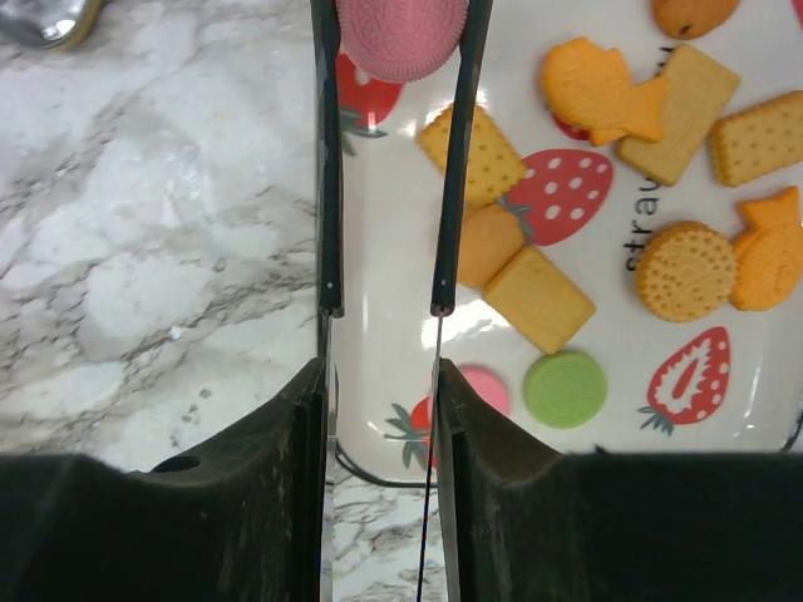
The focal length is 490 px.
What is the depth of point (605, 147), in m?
0.238
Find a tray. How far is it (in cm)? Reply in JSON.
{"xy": [383, 341], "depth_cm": 26.0}
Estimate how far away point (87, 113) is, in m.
0.226
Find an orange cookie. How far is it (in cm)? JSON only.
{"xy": [686, 264], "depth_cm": 23.6}
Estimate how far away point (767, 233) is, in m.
0.240
